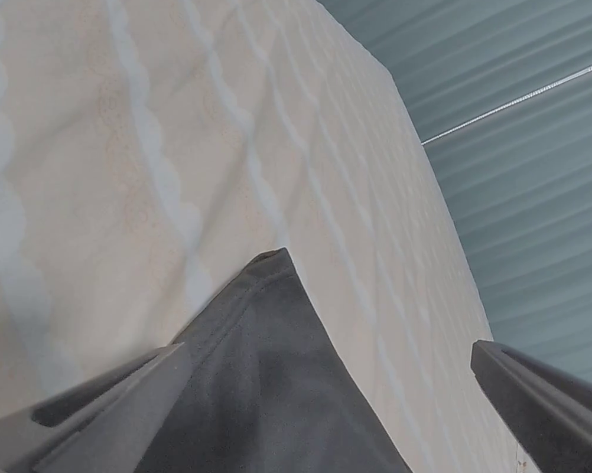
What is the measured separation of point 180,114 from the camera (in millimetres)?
164

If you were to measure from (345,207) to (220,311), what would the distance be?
196 mm

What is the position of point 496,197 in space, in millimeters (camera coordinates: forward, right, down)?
(1218, 920, -163)

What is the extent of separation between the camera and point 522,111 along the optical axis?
41.31 inches

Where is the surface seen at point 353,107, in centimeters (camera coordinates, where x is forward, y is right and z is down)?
(45.3, 9.0, -20.6)

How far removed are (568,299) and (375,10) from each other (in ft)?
5.74

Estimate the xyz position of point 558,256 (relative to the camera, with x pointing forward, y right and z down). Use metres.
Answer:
(1.135, 1.220, 0.128)

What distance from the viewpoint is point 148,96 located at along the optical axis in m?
0.15

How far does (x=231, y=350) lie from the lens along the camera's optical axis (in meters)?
0.13

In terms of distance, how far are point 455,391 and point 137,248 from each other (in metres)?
0.50

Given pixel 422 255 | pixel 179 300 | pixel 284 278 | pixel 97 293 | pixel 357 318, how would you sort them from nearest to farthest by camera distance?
pixel 97 293 < pixel 179 300 < pixel 284 278 < pixel 357 318 < pixel 422 255

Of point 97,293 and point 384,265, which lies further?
point 384,265

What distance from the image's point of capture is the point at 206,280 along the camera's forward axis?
0.491 feet

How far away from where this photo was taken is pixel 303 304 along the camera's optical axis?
7.57 inches

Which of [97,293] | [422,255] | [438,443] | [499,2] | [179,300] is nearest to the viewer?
[97,293]

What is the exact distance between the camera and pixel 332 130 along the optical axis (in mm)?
342

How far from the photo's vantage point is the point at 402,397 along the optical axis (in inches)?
10.83

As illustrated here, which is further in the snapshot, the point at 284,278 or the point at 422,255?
the point at 422,255

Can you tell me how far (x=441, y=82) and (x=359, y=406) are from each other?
1430 millimetres

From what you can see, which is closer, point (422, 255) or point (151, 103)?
point (151, 103)

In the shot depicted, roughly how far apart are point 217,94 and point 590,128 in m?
1.55

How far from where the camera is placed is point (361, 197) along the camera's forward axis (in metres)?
0.35

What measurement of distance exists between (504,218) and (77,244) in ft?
5.04
